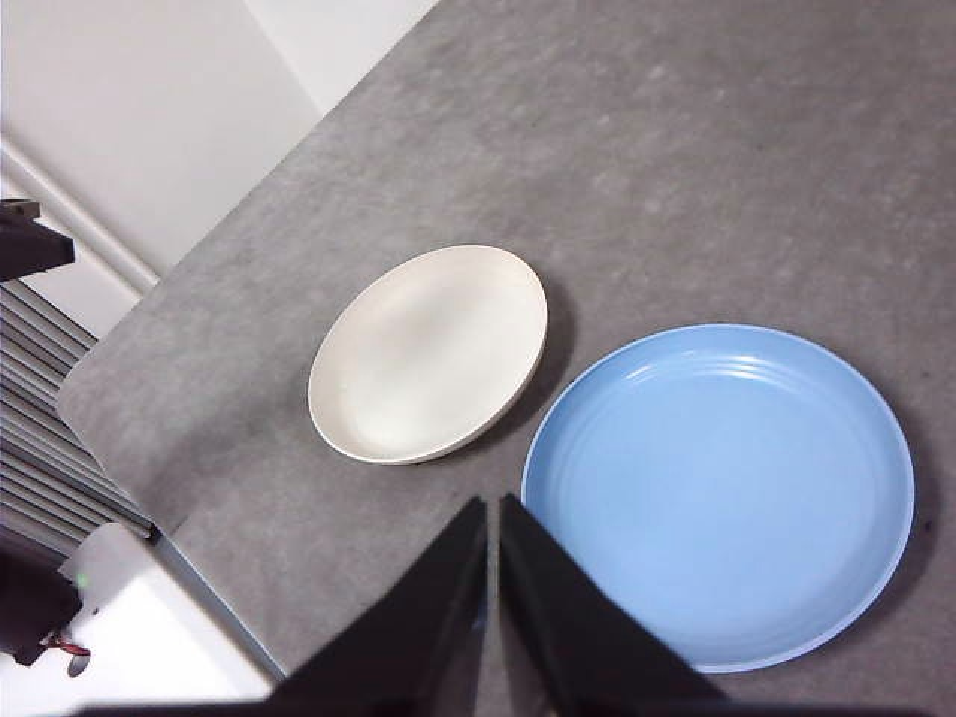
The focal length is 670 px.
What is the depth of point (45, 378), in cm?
131.8
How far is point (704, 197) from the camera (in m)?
0.508
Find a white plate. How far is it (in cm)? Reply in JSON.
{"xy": [433, 351], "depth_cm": 52.8}
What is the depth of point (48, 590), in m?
0.495
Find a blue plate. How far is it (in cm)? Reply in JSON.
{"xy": [722, 471], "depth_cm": 37.4}
